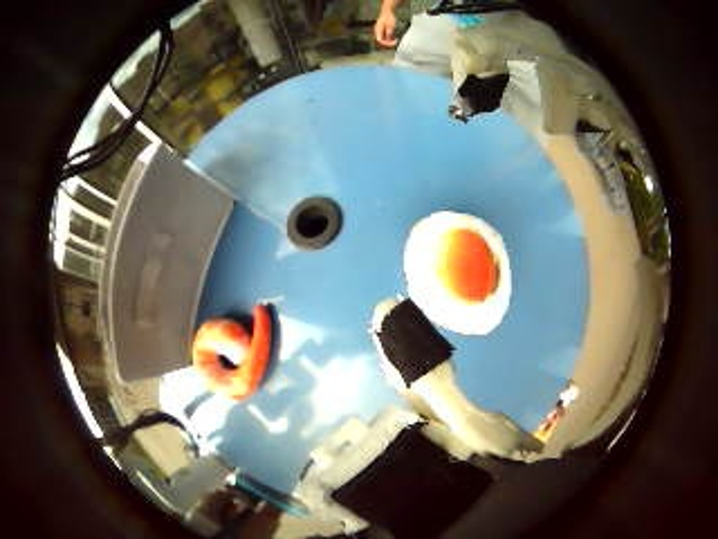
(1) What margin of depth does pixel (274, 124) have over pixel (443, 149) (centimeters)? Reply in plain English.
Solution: Approximately 5.7 cm.
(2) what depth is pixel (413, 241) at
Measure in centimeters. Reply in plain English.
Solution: It's about 15.6 cm away.
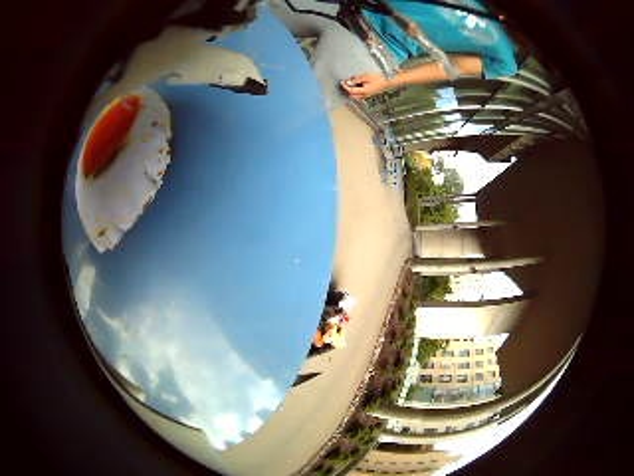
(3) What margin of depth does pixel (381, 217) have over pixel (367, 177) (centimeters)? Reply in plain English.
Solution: Approximately 42.5 cm.
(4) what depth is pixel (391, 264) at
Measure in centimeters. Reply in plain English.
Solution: It's about 350.9 cm away.
